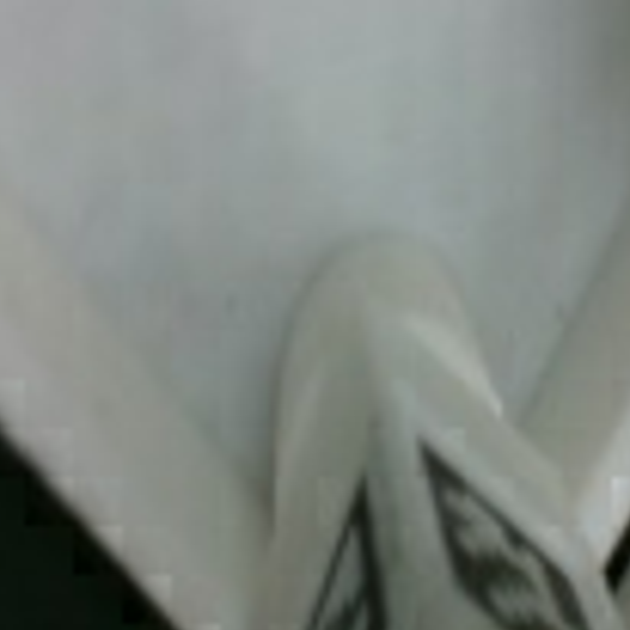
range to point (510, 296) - 0.15 m
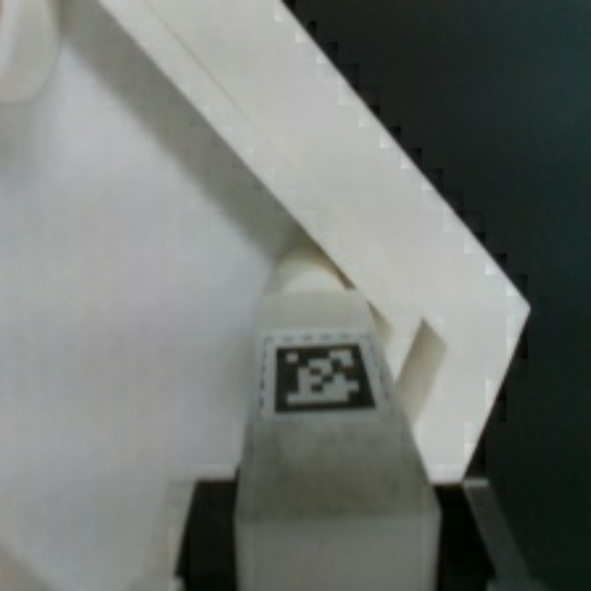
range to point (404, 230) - 0.12 m
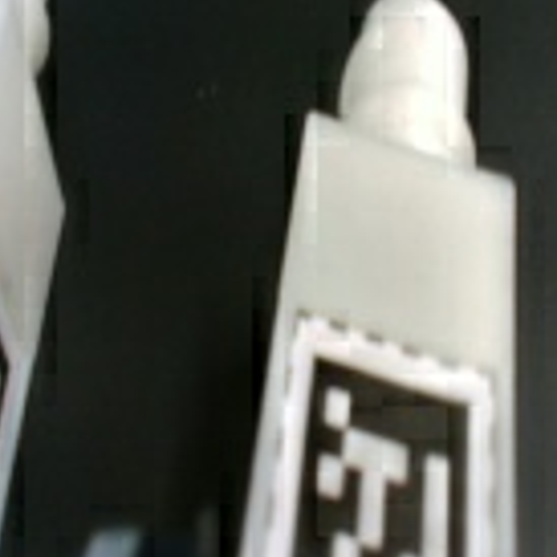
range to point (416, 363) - 0.08 m
